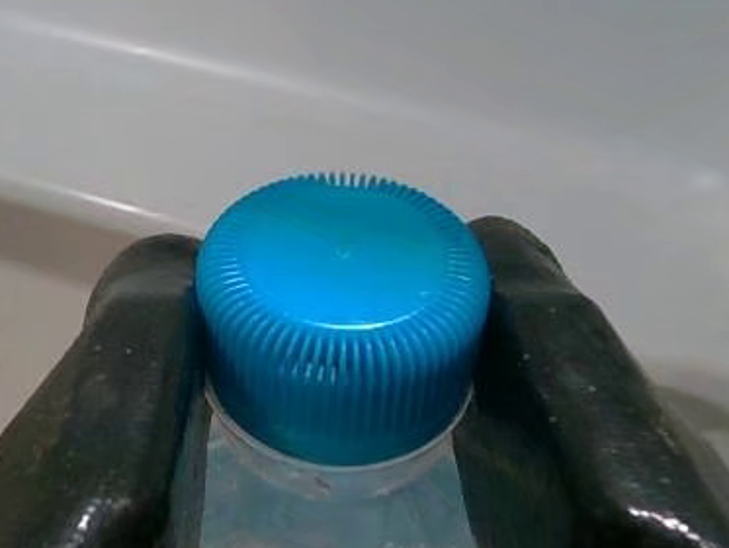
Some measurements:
Prompt: How far is the point at (0, 470) from me, looking through this camera in inches? Reply in plain English.
Response: The distance from the camera to the point at (0, 470) is 2.3 in.

Prompt: How far is the point at (321, 325) from me, looking through this camera in inches? Reply in plain English.
Response: The distance from the camera to the point at (321, 325) is 2.9 in.

Prompt: How far is the point at (159, 410) from me, looking through this camera in inches? Reply in plain English.
Response: The distance from the camera to the point at (159, 410) is 2.5 in.

Prompt: How far is the point at (319, 484) from me, looking through this camera in inches? Reply in plain English.
Response: The distance from the camera to the point at (319, 484) is 3.3 in.

Prompt: How far is the point at (286, 298) from me, looking through this camera in inches? Reply in plain English.
Response: The distance from the camera to the point at (286, 298) is 3.0 in.

Prompt: How far is the point at (225, 425) from me, looking through this camera in inches? Reply in plain English.
Response: The distance from the camera to the point at (225, 425) is 3.2 in.

Prompt: How far off is the point at (319, 484) from the point at (473, 310) in inches? Reply in plain English.
Response: Going straight from the point at (473, 310) to the point at (319, 484) covers 1.0 in.

Prompt: What's the z-distance of the point at (473, 310) from the camera in inches? Reply in plain English.
Response: Measured from the camera, the point at (473, 310) is 3.1 in away.

